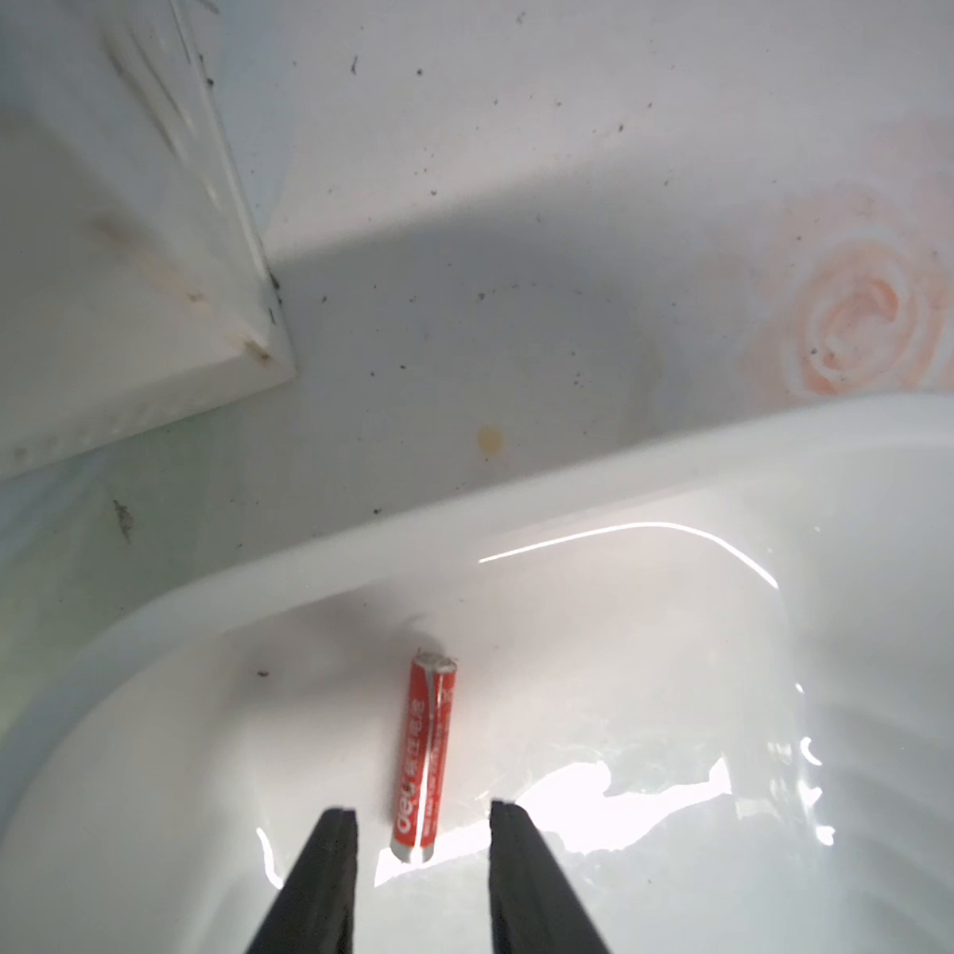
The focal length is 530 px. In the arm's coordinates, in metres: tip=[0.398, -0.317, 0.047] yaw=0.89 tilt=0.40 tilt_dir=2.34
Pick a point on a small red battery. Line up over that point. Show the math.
Small red battery: pixel (431, 680)
Going straight down, the gripper lands at: (419, 741)
Error right in the image ≈ 0.003 m
Error up in the image ≈ 0.013 m
Image right, in the arm's axes = (cos(yaw), sin(yaw)) = (cos(0.89), sin(0.89)) = (0.629, 0.777)
Image up, in the arm's axes = (-sin(yaw), cos(yaw)) = (-0.777, 0.629)
Move = error right × image right + error up × image up = 0.003 × (0.629, 0.777) + 0.013 × (-0.777, 0.629) = (-0.008, 0.011) m
New position = tip + move = (0.398, -0.317) + (-0.008, 0.011) = (0.390, -0.306) m
Length of the move = √((-0.008)² + 0.011²) = 0.014 m
Lined up to begin with (within 0.02 m)? 0.014 < 0.02, so yes
